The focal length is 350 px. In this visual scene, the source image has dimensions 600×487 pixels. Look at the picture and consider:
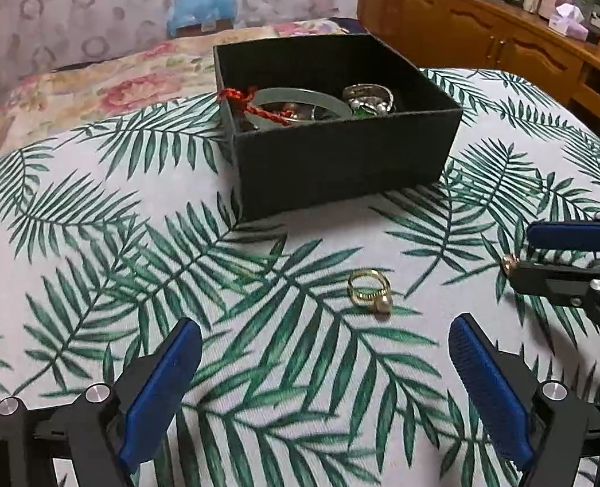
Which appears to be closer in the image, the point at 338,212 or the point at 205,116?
the point at 338,212

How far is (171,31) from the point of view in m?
1.557

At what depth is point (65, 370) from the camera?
134 mm

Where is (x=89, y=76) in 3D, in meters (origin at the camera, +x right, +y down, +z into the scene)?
(-0.769, -0.579, 0.995)

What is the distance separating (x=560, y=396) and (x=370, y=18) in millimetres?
2279

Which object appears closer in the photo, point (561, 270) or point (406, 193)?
point (561, 270)

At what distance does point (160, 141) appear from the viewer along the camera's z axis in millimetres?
242

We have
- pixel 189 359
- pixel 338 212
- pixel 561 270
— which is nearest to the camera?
pixel 189 359

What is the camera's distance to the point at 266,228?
0.191 m

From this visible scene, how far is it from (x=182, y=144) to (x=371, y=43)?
16.7cm

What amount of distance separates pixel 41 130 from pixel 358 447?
1090 millimetres

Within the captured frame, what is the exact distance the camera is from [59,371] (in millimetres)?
133

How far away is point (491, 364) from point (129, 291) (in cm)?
16.0

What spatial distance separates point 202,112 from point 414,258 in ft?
0.655

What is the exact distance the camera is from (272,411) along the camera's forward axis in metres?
0.132

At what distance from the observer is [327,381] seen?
14.0 centimetres

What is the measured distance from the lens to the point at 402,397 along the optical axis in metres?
0.135

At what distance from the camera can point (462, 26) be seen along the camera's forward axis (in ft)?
3.981

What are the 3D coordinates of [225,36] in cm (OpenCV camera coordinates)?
(-29.6, -77.6, 115.4)

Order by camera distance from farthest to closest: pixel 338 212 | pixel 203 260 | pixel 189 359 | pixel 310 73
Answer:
pixel 310 73, pixel 338 212, pixel 203 260, pixel 189 359

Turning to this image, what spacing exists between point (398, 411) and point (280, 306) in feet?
0.234

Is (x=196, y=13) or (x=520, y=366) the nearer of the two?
(x=520, y=366)

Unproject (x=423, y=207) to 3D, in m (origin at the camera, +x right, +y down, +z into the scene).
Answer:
(0.074, -0.022, 0.203)
